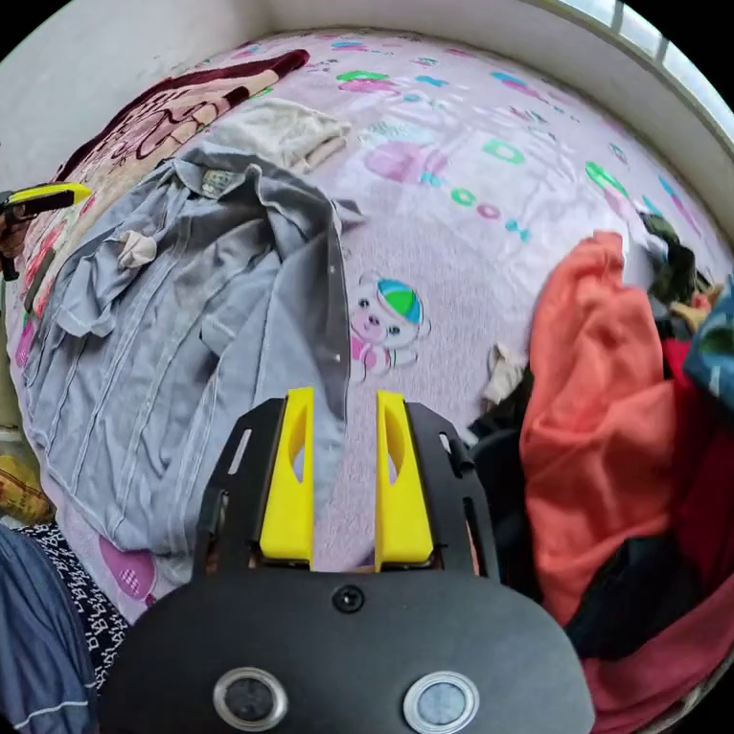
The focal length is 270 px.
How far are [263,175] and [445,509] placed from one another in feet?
1.499

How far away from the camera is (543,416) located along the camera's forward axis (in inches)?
9.71

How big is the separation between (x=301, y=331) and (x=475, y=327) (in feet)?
0.717

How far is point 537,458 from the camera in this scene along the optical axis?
9.15 inches

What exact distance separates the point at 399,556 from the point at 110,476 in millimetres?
481

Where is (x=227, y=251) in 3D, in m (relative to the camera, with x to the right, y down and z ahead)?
(-0.199, -0.173, 0.340)

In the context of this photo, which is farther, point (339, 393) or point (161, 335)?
point (161, 335)

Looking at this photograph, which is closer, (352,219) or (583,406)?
(583,406)

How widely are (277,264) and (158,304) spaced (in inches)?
8.87

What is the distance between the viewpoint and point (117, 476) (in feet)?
0.903

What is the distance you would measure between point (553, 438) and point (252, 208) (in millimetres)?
483

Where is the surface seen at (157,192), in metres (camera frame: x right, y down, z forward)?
(-0.388, -0.349, 0.353)

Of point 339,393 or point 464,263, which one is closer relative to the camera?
point 339,393

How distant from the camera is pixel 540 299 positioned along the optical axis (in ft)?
1.100

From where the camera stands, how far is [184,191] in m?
0.358

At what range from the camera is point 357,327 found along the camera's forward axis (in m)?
0.335

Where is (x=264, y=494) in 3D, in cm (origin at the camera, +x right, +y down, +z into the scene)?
(-2.8, 3.5, 6.6)

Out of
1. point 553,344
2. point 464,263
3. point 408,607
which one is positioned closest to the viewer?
point 408,607

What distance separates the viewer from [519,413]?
27.7 centimetres

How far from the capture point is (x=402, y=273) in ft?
1.166

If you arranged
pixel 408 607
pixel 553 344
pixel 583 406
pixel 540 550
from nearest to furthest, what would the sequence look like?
pixel 408 607, pixel 540 550, pixel 583 406, pixel 553 344

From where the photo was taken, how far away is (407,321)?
1.110 feet

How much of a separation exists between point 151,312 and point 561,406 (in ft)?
1.906
